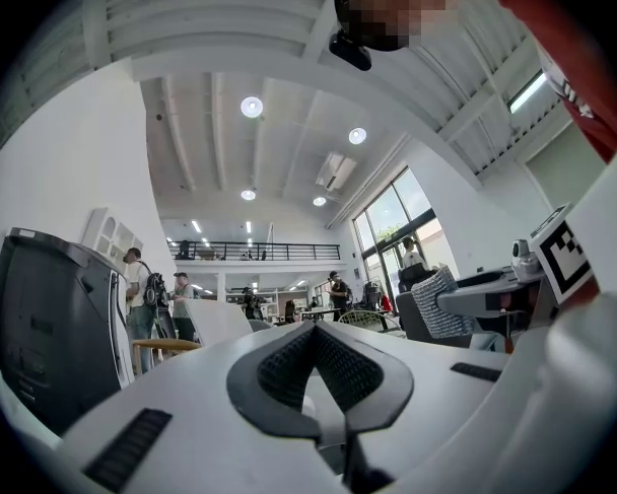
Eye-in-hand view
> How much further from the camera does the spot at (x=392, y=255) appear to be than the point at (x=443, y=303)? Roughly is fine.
About 4.7 m
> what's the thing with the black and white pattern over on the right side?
a square printed marker
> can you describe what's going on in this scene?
it's a wide fisheye view of a bright, high-ceilinged workspace with a black gripper over a white surface in the foreground. several people are standing around in the background, with chairs and desks nearby, tall windows on the right and a railed upper level at the back. someone in red is leaning in close at the top right.
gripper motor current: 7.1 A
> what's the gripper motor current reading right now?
7.1 A
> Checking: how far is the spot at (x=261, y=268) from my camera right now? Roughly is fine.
About 5.7 m
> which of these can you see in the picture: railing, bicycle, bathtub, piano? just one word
railing
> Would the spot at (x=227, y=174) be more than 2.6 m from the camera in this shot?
Yes
